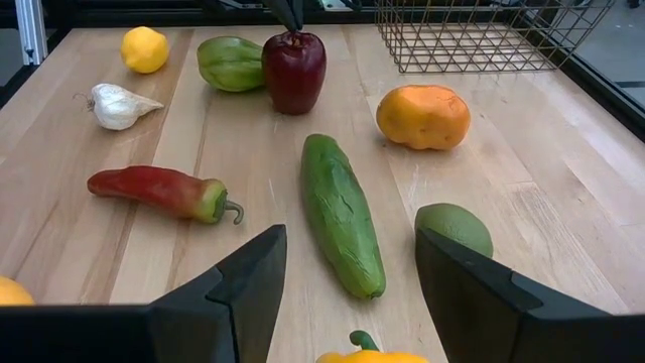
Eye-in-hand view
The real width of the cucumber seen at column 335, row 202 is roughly 49mm.
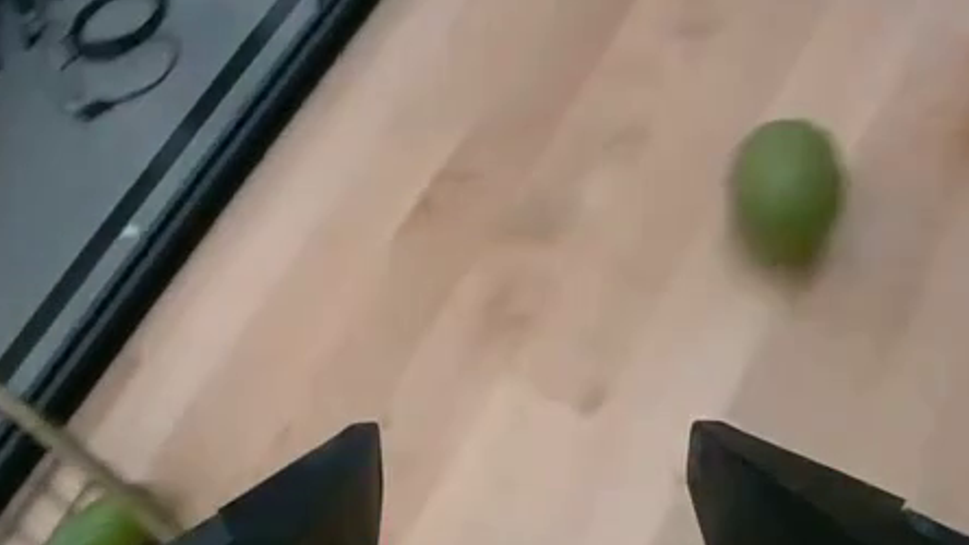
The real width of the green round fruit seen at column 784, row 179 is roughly 43mm.
